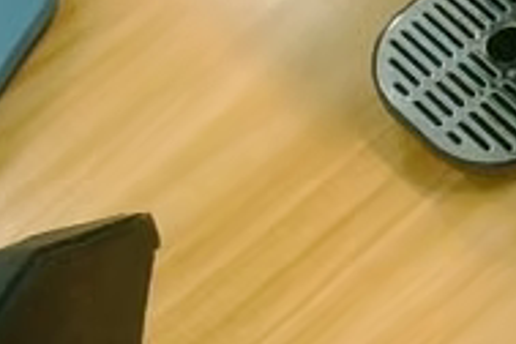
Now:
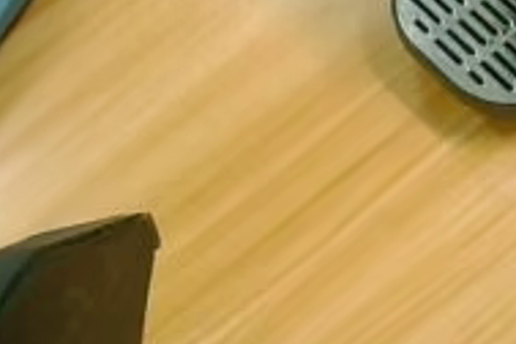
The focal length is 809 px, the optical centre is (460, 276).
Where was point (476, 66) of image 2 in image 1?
[454, 127]
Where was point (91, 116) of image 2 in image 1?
[80, 178]
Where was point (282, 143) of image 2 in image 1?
[268, 201]
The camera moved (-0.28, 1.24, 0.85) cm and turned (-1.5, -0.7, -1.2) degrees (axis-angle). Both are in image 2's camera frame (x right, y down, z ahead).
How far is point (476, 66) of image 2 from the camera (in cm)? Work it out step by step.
In image 1: (454, 127)
Lens distortion: small
Without the rotation = (454, 127) rotated by (1.5, 0.7, 1.2) degrees = (467, 105)
Parallax in y = 105 - 66 = 39 px
Pixels from centre = 105 - 276 = -171 px
Depth = (focal length * move down - pixels from centre * move ahead) / parallax = (809 * 1.24 - (-171) * 0.85) / 39 = (1003.16 - (-145.35)) / 39 = 1148.51 / 39 = 29.4 cm
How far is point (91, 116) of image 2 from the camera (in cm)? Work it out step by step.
In image 1: (80, 178)
Lens distortion: small
Without the rotation = (80, 178) rotated by (1.5, 0.7, 1.2) degrees = (93, 149)
Parallax in y = 149 - 116 = 33 px
Pixels from centre = 149 - 276 = -127 px
Depth = (focal length * move down - pixels from centre * move ahead) / parallax = (809 * 1.24 - (-127) * 0.85) / 33 = (1003.16 - (-107.95)) / 33 = 1111.11 / 33 = 33.7 cm
